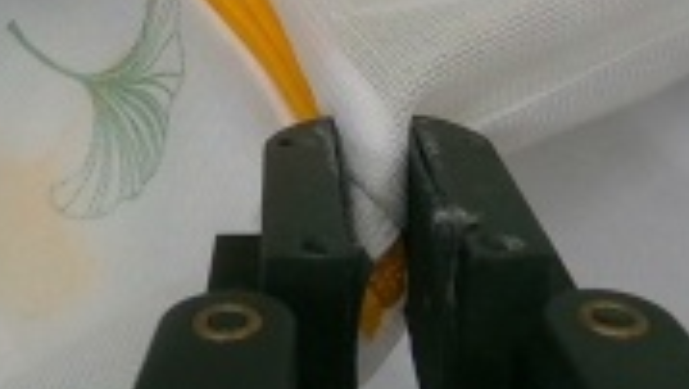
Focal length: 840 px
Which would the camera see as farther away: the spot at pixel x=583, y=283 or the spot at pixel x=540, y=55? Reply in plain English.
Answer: The spot at pixel x=583, y=283 is the more distant one.
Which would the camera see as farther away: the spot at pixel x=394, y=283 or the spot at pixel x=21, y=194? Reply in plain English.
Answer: The spot at pixel x=21, y=194 is the more distant one.
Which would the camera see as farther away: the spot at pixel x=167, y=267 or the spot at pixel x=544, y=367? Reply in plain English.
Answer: The spot at pixel x=167, y=267 is the more distant one.
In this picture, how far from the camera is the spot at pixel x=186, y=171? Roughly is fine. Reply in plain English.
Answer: It's roughly 18 cm from the lens.
